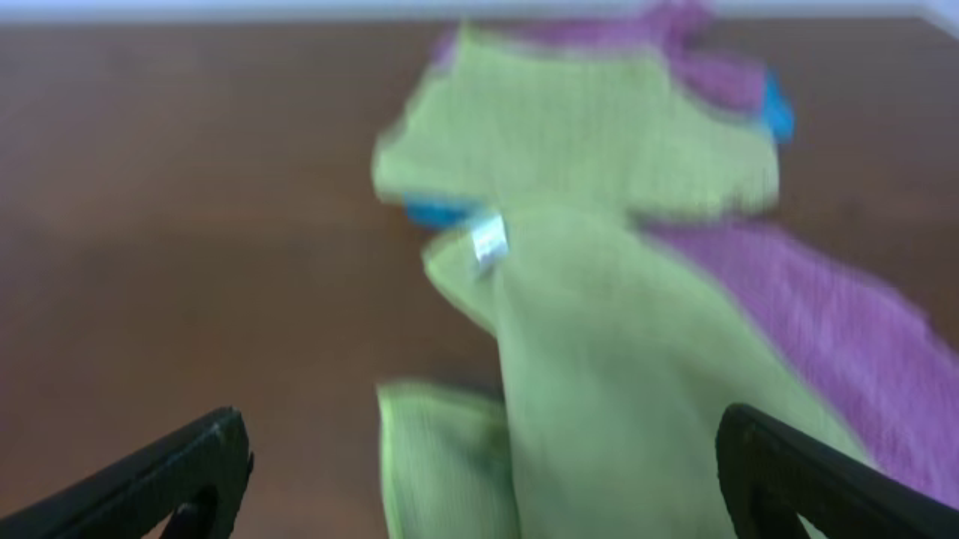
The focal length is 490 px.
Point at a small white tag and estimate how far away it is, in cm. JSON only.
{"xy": [490, 246], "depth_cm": 27.0}
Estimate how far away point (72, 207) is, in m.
0.326
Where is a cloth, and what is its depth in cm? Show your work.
Position in the image: (574, 129)
Edge pixels: (407, 115), (769, 136)
Span in the image = √((769 - 407)² + (136 - 115)²) = 363 px
Physical span ≈ 24.1 cm
Distance = focal length × physical span / span in the image = 490 × 24.1 / 363 = 32.5 cm
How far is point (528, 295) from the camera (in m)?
0.246
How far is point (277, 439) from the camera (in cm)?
22.4
